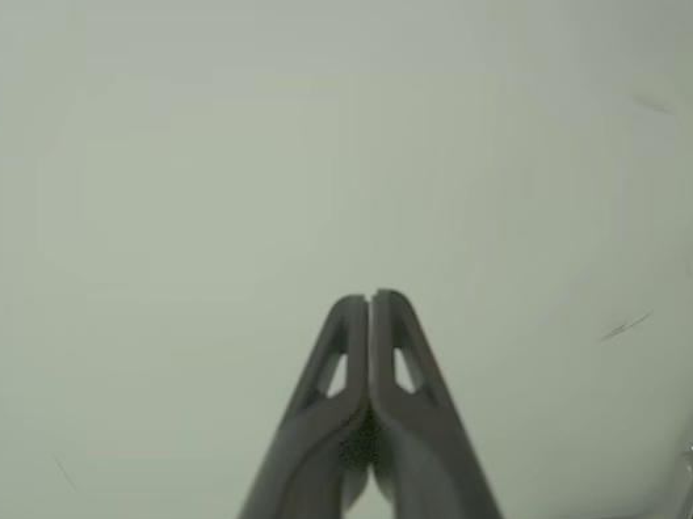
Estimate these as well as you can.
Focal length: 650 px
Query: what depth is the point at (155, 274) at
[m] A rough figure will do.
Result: 0.62 meters.
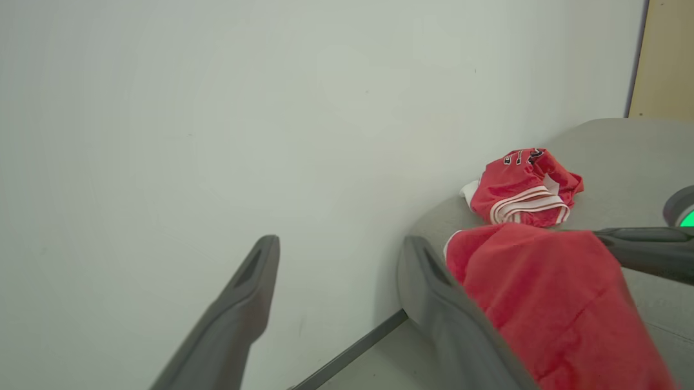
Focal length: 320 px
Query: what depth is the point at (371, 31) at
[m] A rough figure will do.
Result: 0.56 meters.
